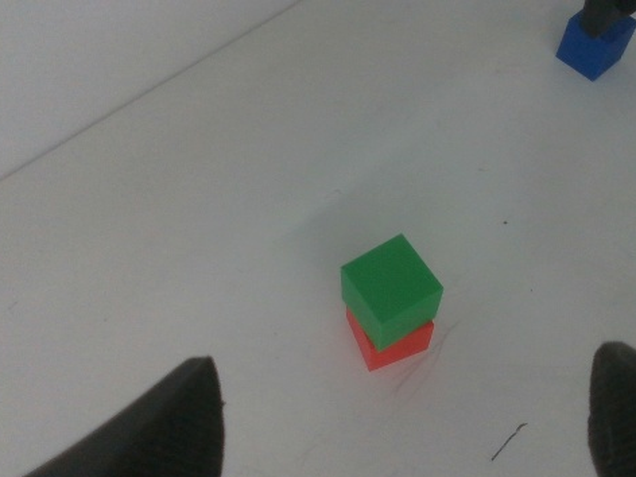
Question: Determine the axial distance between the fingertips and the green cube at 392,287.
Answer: It's 0.269 meters.

